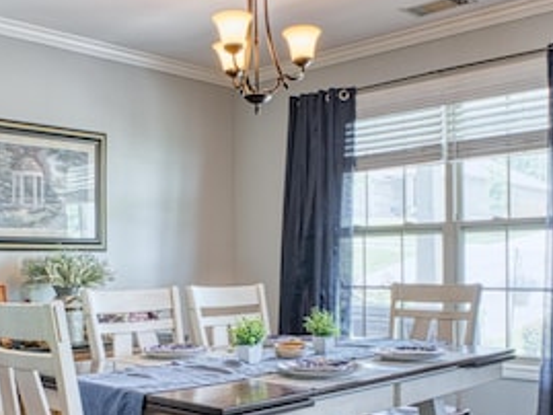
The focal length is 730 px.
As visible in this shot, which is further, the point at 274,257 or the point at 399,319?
the point at 274,257

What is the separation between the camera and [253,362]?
8.29 ft

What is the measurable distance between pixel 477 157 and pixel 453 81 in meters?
0.45

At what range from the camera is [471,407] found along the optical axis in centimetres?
392

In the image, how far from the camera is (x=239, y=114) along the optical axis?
5.23m

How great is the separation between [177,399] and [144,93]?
3.08 meters

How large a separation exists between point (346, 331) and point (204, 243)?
3.88ft

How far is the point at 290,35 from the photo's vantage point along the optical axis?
2.76m

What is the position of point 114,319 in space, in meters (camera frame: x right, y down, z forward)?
(-0.70, 0.48, 3.08)

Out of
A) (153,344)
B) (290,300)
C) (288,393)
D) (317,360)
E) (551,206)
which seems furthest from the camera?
(290,300)

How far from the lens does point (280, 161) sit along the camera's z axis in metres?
4.96

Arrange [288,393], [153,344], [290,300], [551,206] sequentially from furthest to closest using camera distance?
[290,300] → [551,206] → [153,344] → [288,393]

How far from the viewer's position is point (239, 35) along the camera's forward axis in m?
2.72

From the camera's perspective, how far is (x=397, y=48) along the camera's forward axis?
4.42m

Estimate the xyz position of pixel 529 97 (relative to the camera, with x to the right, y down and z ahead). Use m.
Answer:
(1.28, -0.55, 3.89)

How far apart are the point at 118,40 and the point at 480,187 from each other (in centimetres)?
221

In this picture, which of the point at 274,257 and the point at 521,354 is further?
the point at 274,257

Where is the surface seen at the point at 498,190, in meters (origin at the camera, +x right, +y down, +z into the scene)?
(1.16, -0.08, 3.98)

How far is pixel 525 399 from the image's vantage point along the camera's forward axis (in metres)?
3.76

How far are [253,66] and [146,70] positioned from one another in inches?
68.4

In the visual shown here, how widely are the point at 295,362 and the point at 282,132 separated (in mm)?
2648

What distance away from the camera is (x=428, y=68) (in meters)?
4.28
